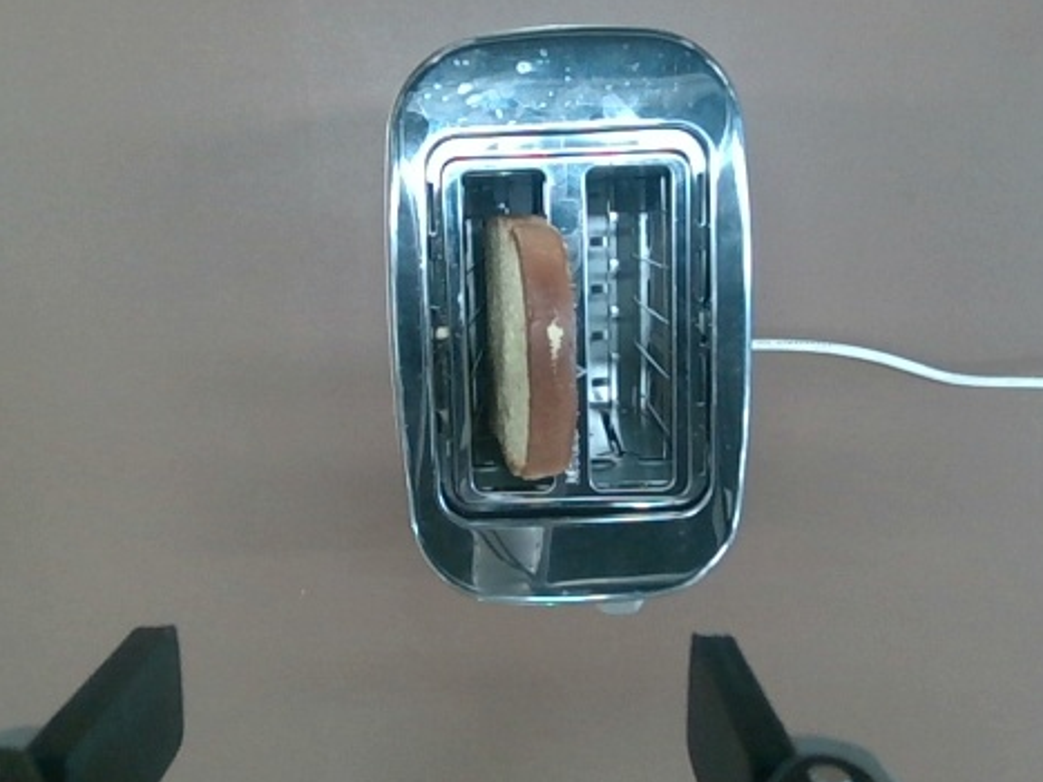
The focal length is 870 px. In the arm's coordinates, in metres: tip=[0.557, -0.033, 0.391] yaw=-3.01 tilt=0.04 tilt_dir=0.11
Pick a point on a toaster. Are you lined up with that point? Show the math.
Toaster: at (563, 68)
Going straight down, the gripper lands at: (491, 417)
Offset right in the picture ~ 0.033 m
Offset up in the picture ~ 0.148 m
Picture right, in the arm's axes = (cos(yaw), sin(yaw)) = (cos(-3.01), sin(-3.01)) = (-0.991, -0.131)
Picture up, in the arm's axes = (-sin(yaw), cos(yaw)) = (0.131, -0.991)
Move = offset right * picture right + offset up * picture up = 0.033 * (-0.991, -0.131) + 0.148 * (0.131, -0.991) = (-0.013, -0.151) m
Target = tip + move = (0.557, -0.033) + (-0.013, -0.151) = (0.544, -0.184) m
Distance to move = sqrt((-0.013)**2 + (-0.151)**2) = 0.152 m
Lined up (within 0.02 m)? 0.152 >= 0.02, so no
